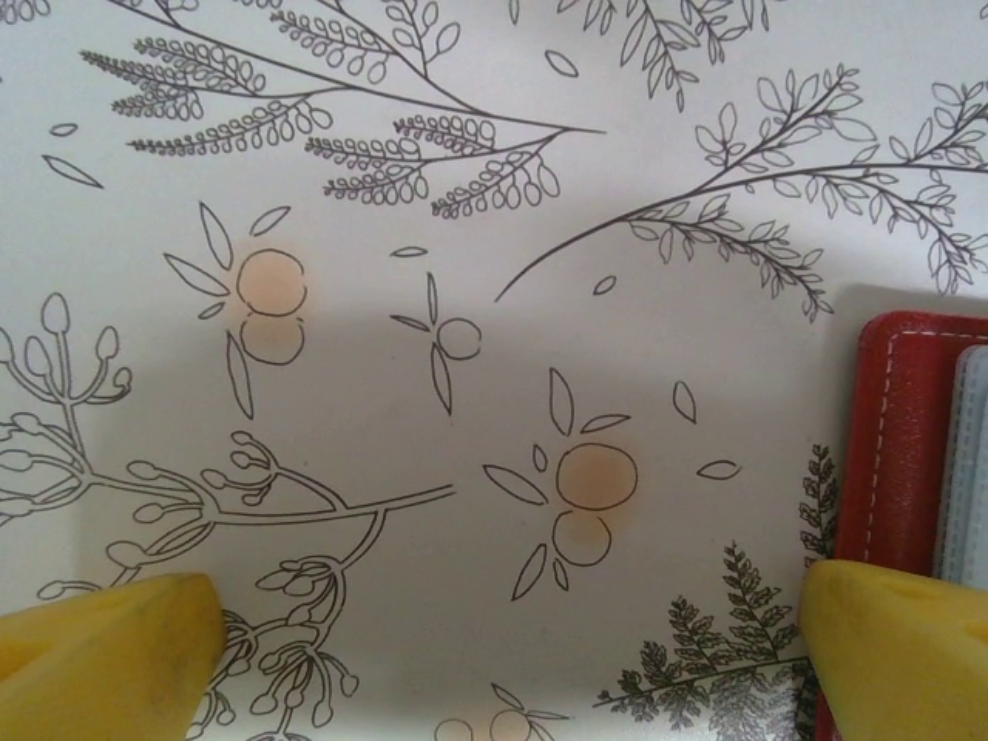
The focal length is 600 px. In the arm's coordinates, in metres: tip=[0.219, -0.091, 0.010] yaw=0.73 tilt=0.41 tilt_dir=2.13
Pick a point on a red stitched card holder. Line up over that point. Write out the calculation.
Red stitched card holder: pixel (911, 351)
Where the gripper would land: (510, 588)
Gap right in the image ≈ 0.060 m
Gap up in the image ≈ 0.037 m
Image right, in the arm's axes = (cos(yaw), sin(yaw)) = (cos(0.73), sin(0.73)) = (0.745, 0.667)
Image up, in the arm's axes = (-sin(yaw), cos(yaw)) = (-0.667, 0.745)
Move = gap right × image right + gap up × image up = 0.060 × (0.745, 0.667) + 0.037 × (-0.667, 0.745) = (0.020, 0.068) m
New position = tip + move = (0.219, -0.091) + (0.020, 0.068) = (0.239, -0.023) m
Length of the move = √(0.020² + 0.068²) = 0.071 m
Lined up to begin with (within 0.02 m)? 0.071 ≥ 0.02, so no
